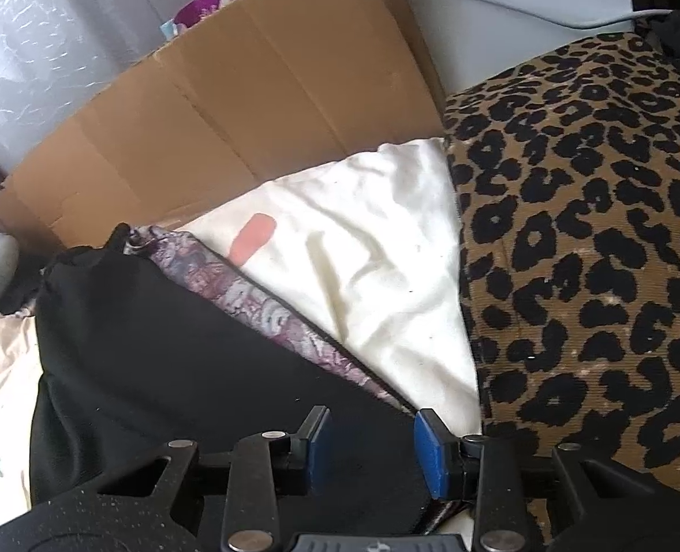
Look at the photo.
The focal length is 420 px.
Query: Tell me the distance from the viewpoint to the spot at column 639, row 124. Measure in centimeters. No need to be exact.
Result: 18 cm
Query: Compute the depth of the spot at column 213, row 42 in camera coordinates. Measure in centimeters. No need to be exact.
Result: 34 cm
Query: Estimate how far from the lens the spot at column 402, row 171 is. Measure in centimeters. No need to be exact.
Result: 35 cm
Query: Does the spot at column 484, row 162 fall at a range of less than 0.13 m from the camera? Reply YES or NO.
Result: NO
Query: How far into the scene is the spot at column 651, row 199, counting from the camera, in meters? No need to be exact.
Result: 0.15 m
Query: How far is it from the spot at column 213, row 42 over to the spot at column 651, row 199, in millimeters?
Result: 369 mm
